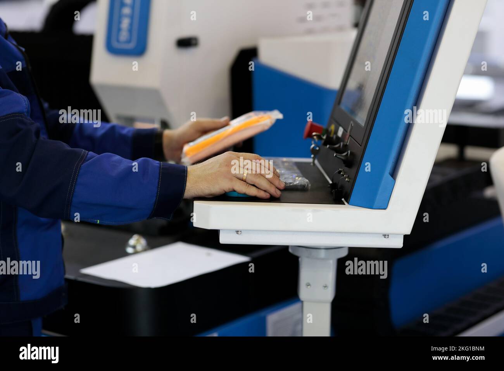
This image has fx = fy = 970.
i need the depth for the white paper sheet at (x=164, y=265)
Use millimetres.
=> 1839 mm
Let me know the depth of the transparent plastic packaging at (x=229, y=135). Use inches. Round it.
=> 64 in
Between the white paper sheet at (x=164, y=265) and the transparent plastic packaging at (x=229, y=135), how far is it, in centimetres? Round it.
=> 34 cm
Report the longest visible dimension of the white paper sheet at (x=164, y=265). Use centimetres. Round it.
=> 31 cm
